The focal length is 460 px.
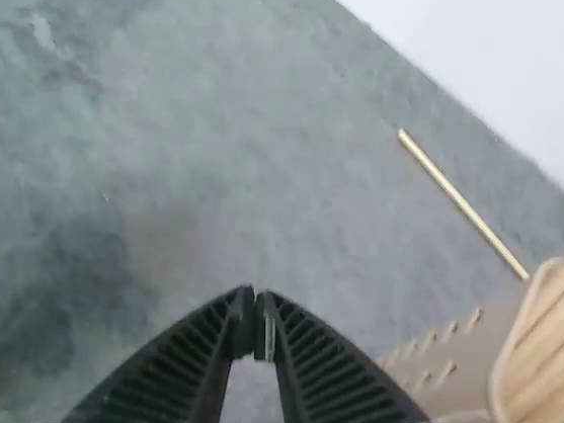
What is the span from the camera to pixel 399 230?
33.6cm

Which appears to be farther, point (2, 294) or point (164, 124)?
point (164, 124)

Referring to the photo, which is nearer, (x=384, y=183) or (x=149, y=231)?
(x=149, y=231)

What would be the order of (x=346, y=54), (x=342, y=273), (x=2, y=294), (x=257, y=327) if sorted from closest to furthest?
(x=257, y=327) → (x=2, y=294) → (x=342, y=273) → (x=346, y=54)

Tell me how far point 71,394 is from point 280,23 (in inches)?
13.14

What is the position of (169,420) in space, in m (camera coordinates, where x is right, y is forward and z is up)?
(-0.020, 0.082, -0.037)

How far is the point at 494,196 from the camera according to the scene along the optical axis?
0.38 metres

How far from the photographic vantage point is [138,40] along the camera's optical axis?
35.9cm

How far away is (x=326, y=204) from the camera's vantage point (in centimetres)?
33.1

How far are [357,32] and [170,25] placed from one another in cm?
17.5

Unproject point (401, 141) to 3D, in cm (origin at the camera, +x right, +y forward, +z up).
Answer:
(10.0, 38.2, 5.9)

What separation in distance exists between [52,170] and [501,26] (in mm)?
377

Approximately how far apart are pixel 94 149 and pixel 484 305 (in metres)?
0.29

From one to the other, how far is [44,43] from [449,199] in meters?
0.33

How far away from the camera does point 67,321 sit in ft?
0.82

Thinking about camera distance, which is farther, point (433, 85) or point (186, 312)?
point (433, 85)

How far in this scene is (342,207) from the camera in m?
0.33

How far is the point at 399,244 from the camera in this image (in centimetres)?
33.0

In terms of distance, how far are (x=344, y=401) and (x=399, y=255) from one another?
251 mm

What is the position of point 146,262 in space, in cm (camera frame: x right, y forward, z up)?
(-8.2, 27.7, -3.1)

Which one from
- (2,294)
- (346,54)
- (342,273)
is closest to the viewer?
(2,294)

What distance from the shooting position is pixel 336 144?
1.185ft

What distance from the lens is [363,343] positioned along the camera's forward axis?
0.29 m
